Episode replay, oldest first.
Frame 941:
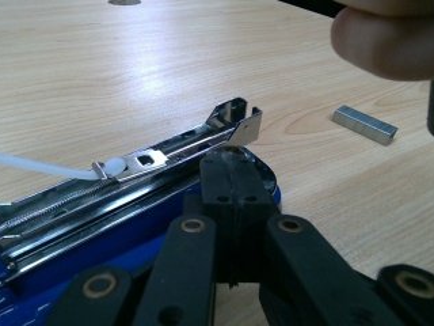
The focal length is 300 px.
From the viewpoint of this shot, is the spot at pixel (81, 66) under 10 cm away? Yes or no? no
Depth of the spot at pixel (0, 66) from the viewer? about 22.8 cm
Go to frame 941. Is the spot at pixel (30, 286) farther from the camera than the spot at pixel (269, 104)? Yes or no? no
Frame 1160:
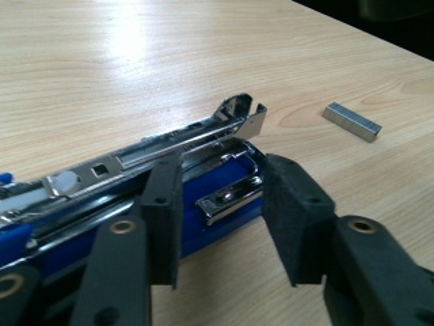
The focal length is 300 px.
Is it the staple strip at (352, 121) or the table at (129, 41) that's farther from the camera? the table
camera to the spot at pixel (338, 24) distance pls about 41.0 cm
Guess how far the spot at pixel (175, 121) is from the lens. about 18.0 cm
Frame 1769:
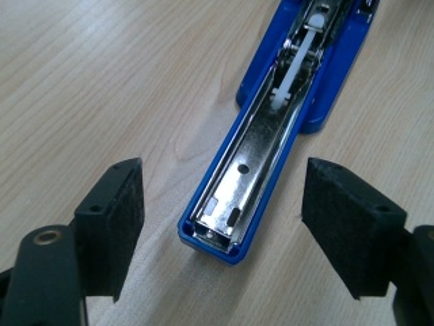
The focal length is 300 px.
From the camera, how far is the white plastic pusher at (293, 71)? about 13.7 cm
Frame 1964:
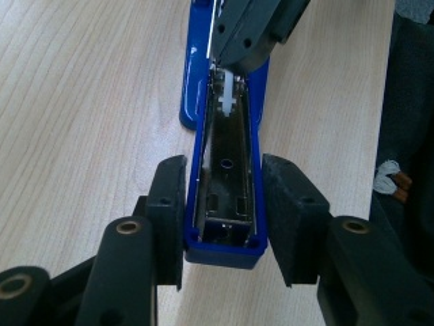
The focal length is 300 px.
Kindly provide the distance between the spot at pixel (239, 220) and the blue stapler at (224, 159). about 2.2 cm
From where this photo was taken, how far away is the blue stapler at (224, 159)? about 9.1 cm
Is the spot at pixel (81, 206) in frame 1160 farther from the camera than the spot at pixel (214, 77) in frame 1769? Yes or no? no
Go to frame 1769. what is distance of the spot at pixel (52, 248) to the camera about 5.9 cm
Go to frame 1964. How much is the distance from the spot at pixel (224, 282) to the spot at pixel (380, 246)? about 10.7 cm
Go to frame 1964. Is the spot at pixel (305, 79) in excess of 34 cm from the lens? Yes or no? no
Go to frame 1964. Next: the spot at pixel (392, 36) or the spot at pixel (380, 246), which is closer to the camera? the spot at pixel (380, 246)
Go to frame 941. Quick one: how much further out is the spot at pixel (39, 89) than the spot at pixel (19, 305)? about 12.6 cm
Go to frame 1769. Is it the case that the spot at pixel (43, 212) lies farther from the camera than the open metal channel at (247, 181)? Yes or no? yes
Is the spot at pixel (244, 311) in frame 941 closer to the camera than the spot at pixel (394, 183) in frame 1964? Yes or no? yes
